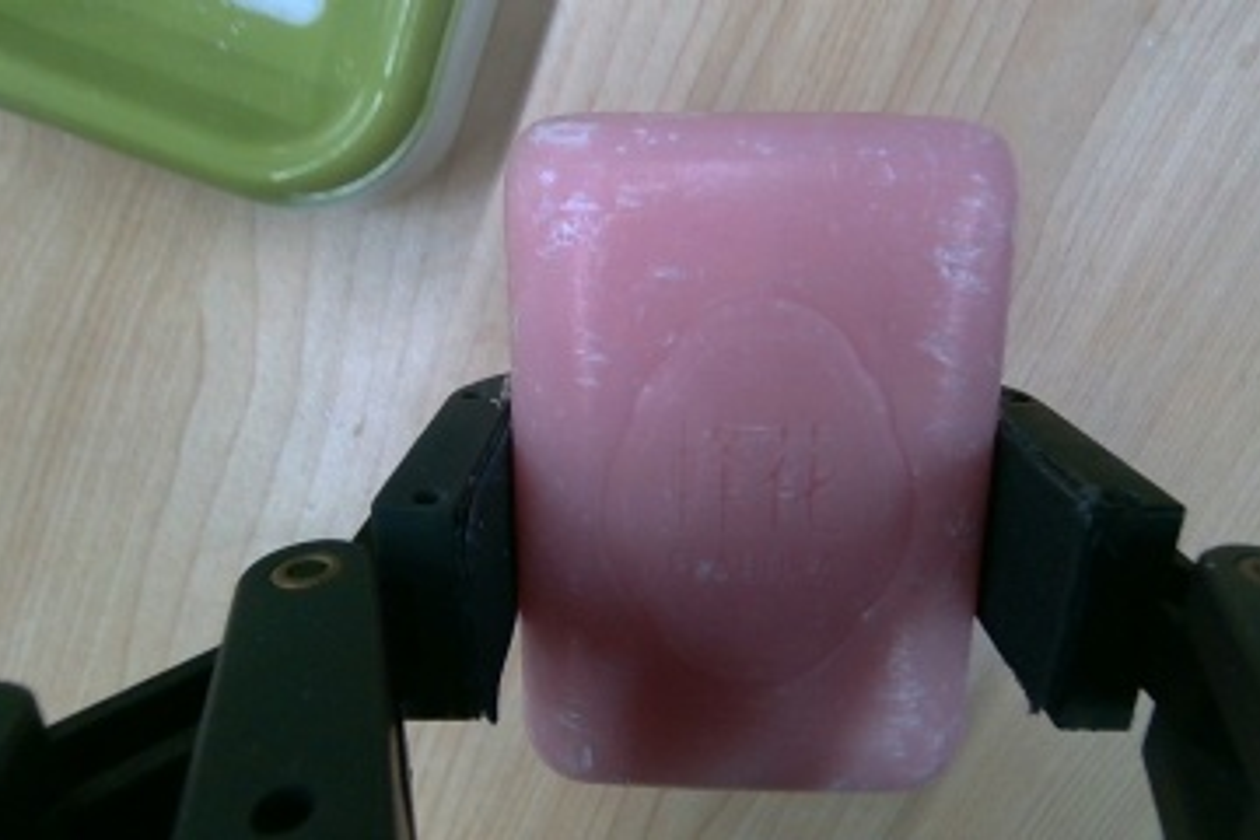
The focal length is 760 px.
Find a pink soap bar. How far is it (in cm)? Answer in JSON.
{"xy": [757, 257], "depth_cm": 7.0}
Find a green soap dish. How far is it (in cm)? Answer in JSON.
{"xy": [285, 96], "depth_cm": 12.5}
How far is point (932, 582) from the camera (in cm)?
7.7
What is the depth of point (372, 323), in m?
0.146
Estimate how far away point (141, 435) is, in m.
0.151
